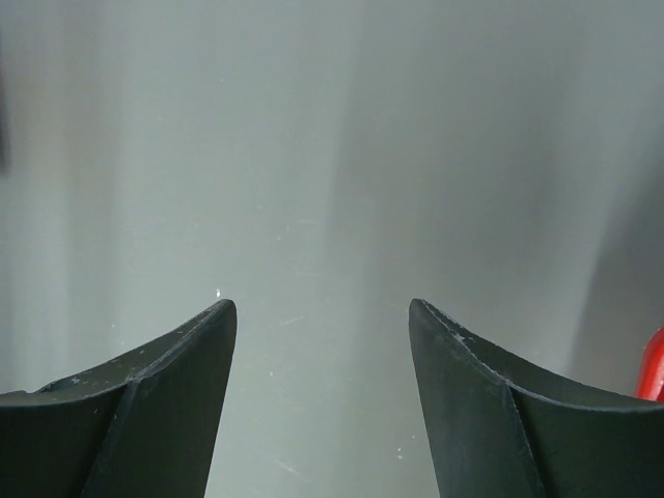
From the viewpoint of this photo, point [154, 72] is 34.4 centimetres away.
The distance from the camera to point [205, 273] exceeds that to point [364, 284] by 7.1 centimetres.
Point [653, 129] and point [414, 39] differ in depth, and the closer of them is point [653, 129].
Point [572, 360] appears at a camera distance of 21.2 centimetres.
The camera depth at point [189, 288] is 35.0 centimetres.
The direct distance between point [189, 288] and point [414, 39] works out to 25.8 centimetres.
